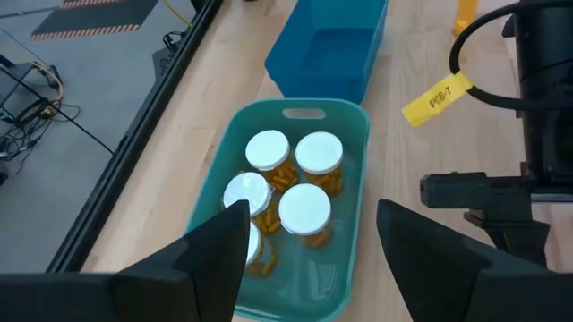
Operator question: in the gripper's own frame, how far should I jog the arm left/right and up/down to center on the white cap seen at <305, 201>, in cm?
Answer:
0.4 cm right, then 6.0 cm down
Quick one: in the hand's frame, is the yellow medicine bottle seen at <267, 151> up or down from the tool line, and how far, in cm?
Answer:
3.1 cm down
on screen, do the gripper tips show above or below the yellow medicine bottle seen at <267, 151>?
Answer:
below
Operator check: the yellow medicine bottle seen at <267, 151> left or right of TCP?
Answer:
left
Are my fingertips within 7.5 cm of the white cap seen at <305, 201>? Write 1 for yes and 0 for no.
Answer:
0
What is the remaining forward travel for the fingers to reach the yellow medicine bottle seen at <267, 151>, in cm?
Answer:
around 17.8 cm
